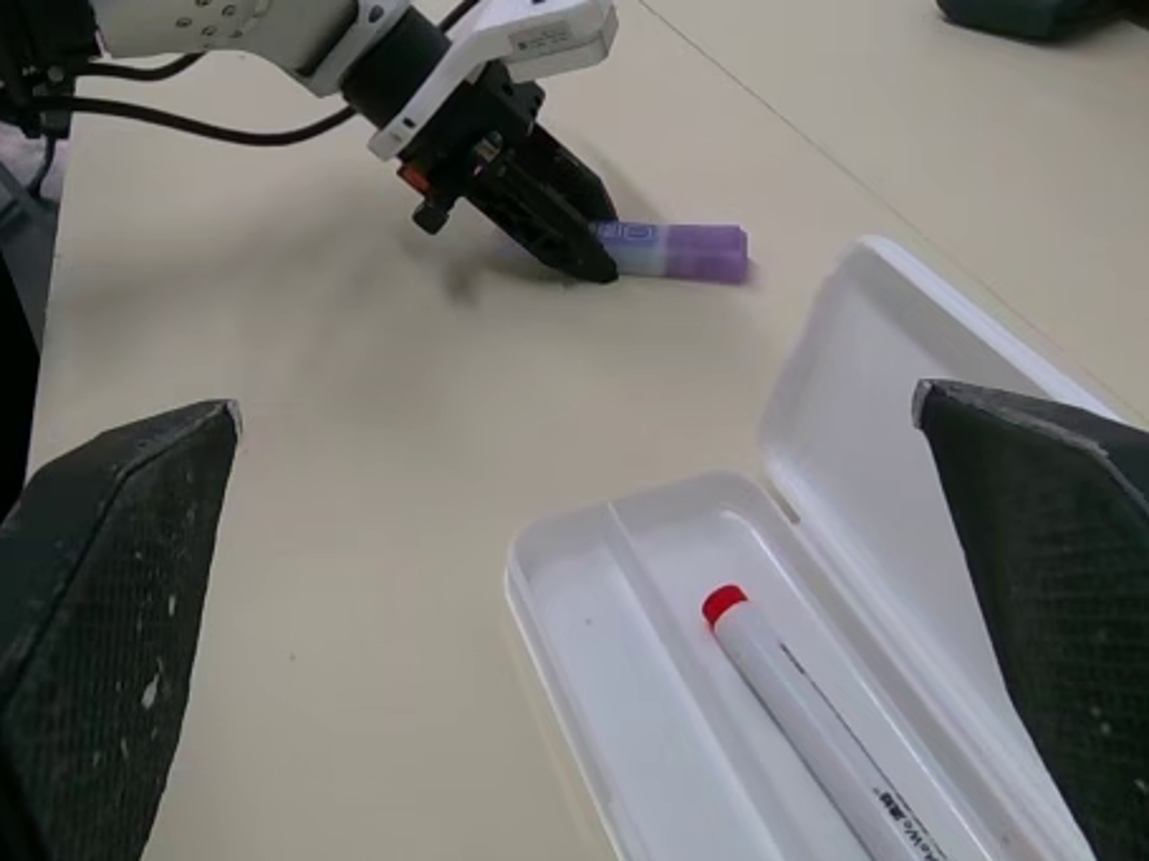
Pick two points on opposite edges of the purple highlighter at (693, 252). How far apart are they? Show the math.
Real size ≈ 6.0 cm
Opposite edges: (609, 250), (745, 254)
Size in the image = √((745 − 609)² + (254 − 250)²) = 136 px
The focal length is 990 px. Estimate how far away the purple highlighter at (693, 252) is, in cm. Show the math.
Depth = focal length × real size ÷ size in the image = 990 × 6.0 ÷ 136 = 43.7 cm
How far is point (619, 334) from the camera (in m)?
0.412
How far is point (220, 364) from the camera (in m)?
0.404
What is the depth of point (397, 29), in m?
0.399
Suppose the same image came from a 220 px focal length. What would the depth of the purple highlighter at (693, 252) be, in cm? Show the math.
Depth = focal length × real size ÷ size in the image = 220 × 6.0 ÷ 136 = 9.7 cm
